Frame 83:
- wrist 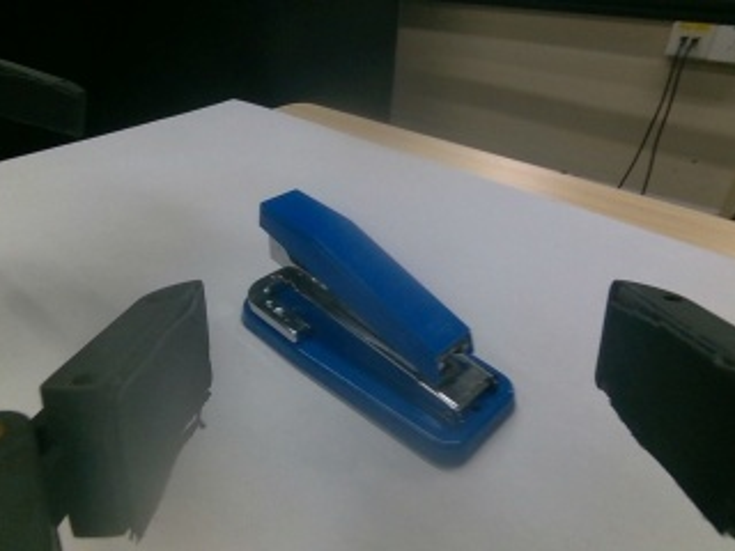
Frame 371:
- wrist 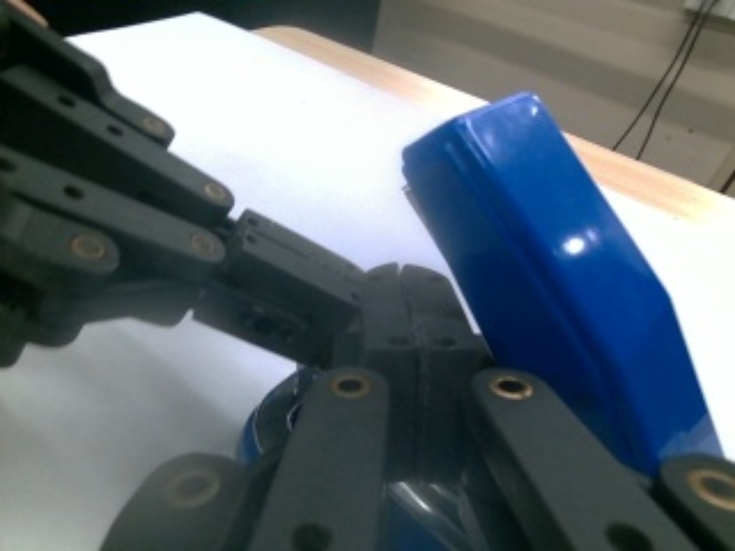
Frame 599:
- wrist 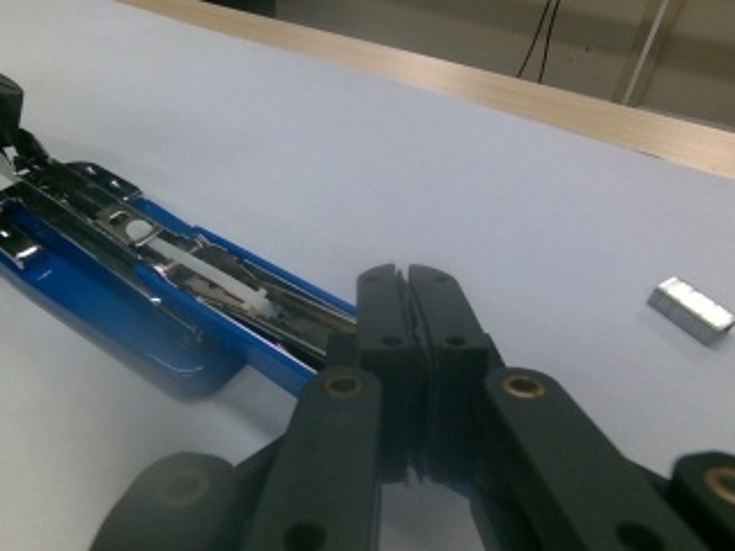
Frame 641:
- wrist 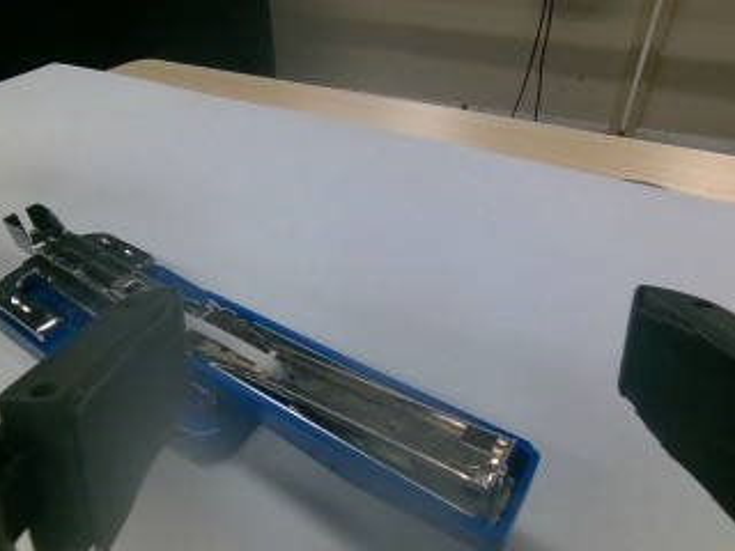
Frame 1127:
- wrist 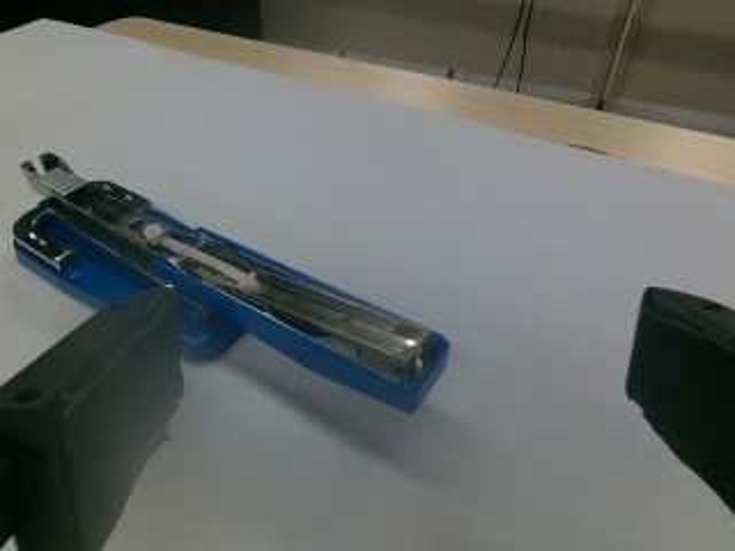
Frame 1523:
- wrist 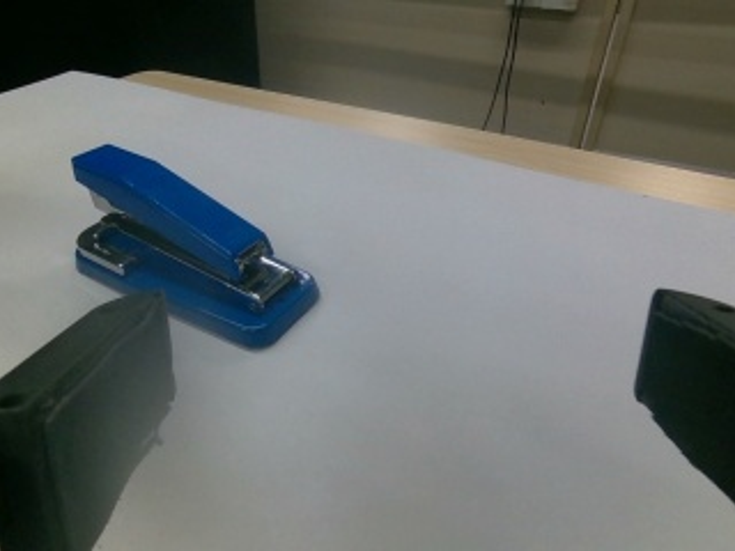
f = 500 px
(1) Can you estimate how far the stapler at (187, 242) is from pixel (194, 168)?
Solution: roughly 15.4 centimeters
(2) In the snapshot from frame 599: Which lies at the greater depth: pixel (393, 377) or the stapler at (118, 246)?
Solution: the stapler at (118, 246)
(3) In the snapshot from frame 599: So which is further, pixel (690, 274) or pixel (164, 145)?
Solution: pixel (164, 145)
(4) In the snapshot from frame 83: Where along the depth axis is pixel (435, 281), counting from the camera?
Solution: roughly 28.0 centimeters
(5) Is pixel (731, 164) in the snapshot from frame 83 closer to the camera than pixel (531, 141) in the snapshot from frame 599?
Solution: nope
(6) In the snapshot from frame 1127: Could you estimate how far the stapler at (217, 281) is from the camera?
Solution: roughly 17.8 centimeters
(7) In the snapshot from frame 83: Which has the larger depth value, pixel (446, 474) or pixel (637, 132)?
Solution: pixel (637, 132)
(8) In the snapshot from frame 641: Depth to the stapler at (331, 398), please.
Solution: roughly 12.7 centimeters
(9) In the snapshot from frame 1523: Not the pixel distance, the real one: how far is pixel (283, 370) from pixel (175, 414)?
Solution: roughly 4.5 centimeters
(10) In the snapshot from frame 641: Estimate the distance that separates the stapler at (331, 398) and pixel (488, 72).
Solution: roughly 136.2 centimeters
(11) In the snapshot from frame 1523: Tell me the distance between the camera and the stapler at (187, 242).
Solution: roughly 22.3 centimeters
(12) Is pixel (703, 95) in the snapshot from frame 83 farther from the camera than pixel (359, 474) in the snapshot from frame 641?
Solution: yep
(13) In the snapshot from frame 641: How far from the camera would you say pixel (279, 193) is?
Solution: roughly 27.3 centimeters
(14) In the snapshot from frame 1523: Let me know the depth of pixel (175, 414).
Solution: roughly 19.0 centimeters
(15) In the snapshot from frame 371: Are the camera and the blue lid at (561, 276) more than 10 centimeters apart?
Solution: nope
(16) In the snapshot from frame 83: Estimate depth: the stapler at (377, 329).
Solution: roughly 19.9 centimeters
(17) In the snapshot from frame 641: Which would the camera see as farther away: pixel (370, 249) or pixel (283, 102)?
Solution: pixel (283, 102)
